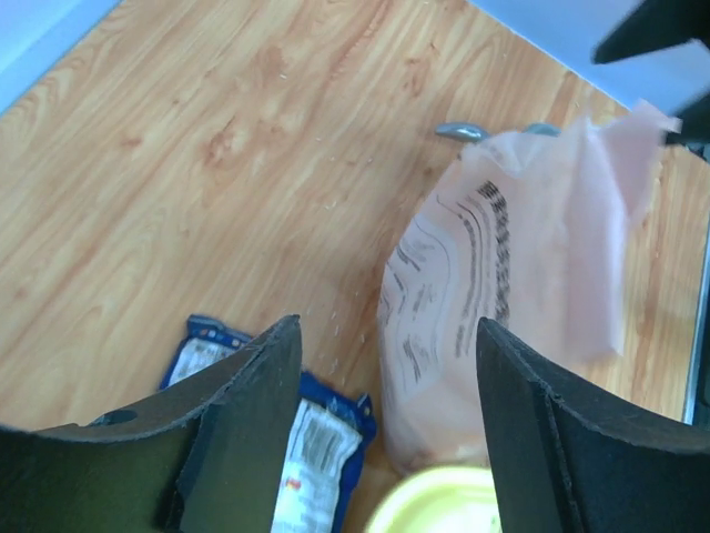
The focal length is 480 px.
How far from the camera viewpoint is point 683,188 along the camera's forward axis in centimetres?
60.5

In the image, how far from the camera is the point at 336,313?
16.93 inches

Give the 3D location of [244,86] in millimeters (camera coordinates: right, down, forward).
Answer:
(-107, -176, 478)

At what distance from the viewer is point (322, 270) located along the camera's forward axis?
1.442 ft

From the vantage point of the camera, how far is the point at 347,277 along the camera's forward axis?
0.444 metres

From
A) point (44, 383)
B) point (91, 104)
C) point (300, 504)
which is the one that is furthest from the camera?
point (91, 104)

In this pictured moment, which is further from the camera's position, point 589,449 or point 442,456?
point 442,456

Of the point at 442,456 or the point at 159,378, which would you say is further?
the point at 159,378

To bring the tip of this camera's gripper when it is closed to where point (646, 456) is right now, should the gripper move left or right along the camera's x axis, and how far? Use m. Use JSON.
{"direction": "right", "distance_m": 0.021}

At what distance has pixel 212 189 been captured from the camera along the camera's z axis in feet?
1.433

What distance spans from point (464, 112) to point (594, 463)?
1.739 feet

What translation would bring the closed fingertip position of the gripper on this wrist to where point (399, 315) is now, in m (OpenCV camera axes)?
(0.023, 0.017, 0.199)

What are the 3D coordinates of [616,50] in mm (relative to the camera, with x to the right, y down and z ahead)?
(191, -158, 336)

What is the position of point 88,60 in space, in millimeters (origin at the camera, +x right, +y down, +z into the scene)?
(-237, -183, 445)

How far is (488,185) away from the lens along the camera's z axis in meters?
0.277

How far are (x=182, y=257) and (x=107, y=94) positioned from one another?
0.164 metres

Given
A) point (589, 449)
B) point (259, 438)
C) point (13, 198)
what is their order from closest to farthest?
point (589, 449) → point (259, 438) → point (13, 198)

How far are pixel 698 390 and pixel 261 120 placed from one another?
554 mm

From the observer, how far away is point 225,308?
0.408 metres

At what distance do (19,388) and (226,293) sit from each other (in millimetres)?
155

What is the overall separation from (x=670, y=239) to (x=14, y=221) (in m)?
0.682

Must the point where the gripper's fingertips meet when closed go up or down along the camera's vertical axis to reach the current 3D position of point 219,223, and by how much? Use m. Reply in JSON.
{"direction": "up", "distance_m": 0.056}

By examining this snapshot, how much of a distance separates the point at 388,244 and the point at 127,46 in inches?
11.97

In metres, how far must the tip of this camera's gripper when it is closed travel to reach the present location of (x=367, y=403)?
0.256

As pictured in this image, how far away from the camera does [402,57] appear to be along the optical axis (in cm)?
54.3

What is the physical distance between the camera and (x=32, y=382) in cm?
35.8

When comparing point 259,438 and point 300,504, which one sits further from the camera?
point 300,504
